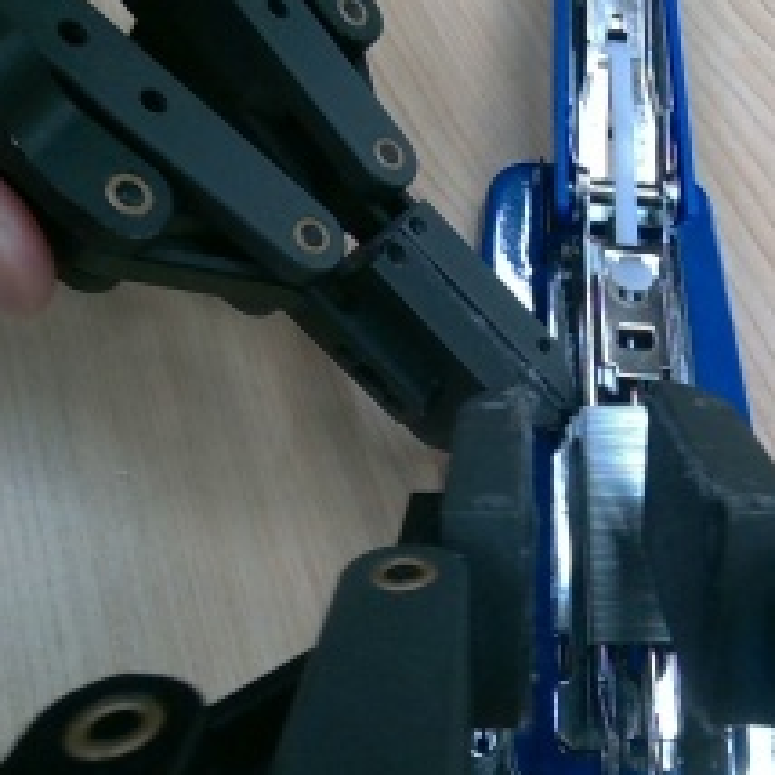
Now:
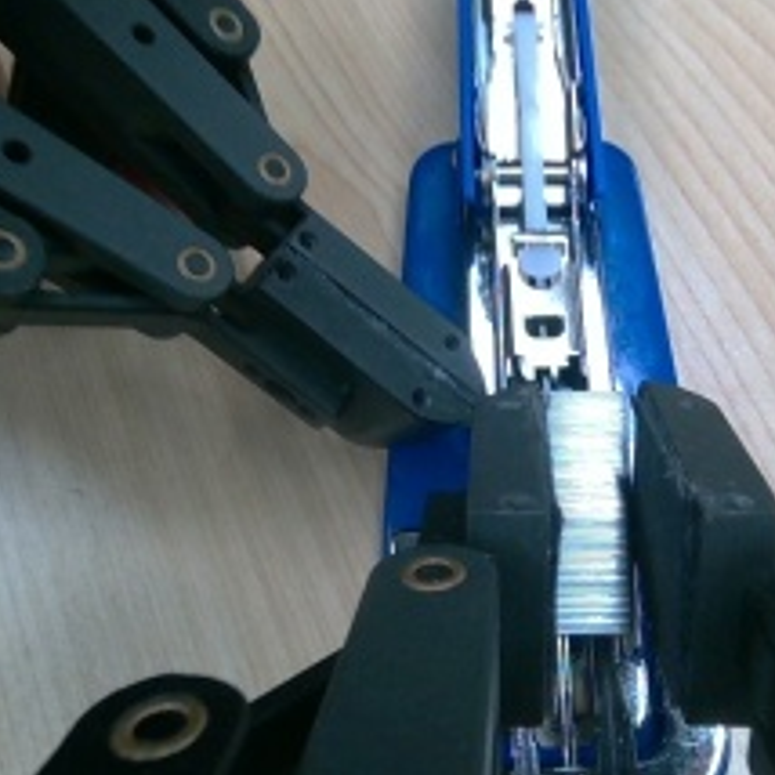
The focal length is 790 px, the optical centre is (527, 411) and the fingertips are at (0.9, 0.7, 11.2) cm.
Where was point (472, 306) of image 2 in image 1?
[553, 318]
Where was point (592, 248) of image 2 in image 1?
[677, 269]
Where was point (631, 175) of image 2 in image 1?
[706, 208]
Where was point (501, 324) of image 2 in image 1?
[590, 334]
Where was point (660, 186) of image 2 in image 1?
[728, 223]
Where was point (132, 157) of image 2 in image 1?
[247, 129]
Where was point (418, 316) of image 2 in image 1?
[514, 315]
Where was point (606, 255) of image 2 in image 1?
[686, 280]
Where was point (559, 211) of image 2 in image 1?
[645, 232]
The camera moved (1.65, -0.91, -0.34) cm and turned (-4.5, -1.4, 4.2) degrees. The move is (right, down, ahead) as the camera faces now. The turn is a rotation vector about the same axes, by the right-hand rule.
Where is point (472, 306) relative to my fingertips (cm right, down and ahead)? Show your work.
In image 1: (553, 318)
Lens distortion: small
Without the rotation = (553, 318) rotated by (4.5, 1.4, -4.2) degrees = (564, 252)
Parallax in x = 564 - 472 = 92 px
Pixels from centre = 564 - 527 = 37 px
Depth = (focal length × move right - pixels from centre × move ahead) / parallax = (790 × 1.65 - 37 × (-0.34)) / 92 = (1303.5 - (-12.58)) / 92 = 1316.08 / 92 = 14.3 cm
Right of the camera = (x - centre x) × depth / focal length = (472 - 527) × 14.3 / 790 = -1.0 cm
Down from the camera = (y - centre y) × depth / focal length = (306 - 411) × 14.3 / 790 = -1.9 cm
From the fingertips = (right, down, depth) - fingertips = (-1.0, -1.9, 14.3) - (0.9, 0.7, 11.2) = (-1.9, -2.6, 3.1) cm
Is that point where the fingertips would close? no
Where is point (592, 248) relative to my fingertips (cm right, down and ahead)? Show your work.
In image 1: (677, 269)
Lens distortion: small
Without the rotation = (677, 269) rotated by (4.5, 1.4, -4.2) degrees = (687, 191)
Parallax in x = 687 - 592 = 95 px
Pixels from centre = 687 - 527 = 160 px
Depth = (focal length × move right - pixels from centre × move ahead) / parallax = (790 × 1.65 - 160 × (-0.34)) / 95 = (1303.5 - (-54.4)) / 95 = 1357.9 / 95 = 14.3 cm
Right of the camera = (x - centre x) × depth / focal length = (592 - 527) × 14.3 / 790 = 1.2 cm
Down from the camera = (y - centre y) × depth / focal length = (248 - 411) × 14.3 / 790 = -3.0 cm
From the fingertips = (right, down, depth) - fingertips = (1.2, -3.0, 14.3) - (0.9, 0.7, 11.2) = (0.3, -3.7, 3.1) cm
Is that point where the fingertips would close? no
